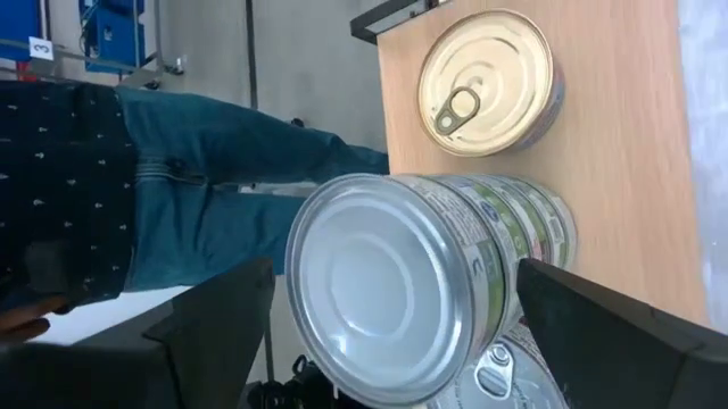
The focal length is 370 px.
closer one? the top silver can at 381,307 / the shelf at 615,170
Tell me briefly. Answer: Looks like the top silver can.
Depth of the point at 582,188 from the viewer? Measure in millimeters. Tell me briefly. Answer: About 224 millimeters.
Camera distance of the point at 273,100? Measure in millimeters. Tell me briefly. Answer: 2069 millimeters.
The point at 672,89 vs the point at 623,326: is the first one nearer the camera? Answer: no
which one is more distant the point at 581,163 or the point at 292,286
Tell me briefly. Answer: The point at 581,163 is further.
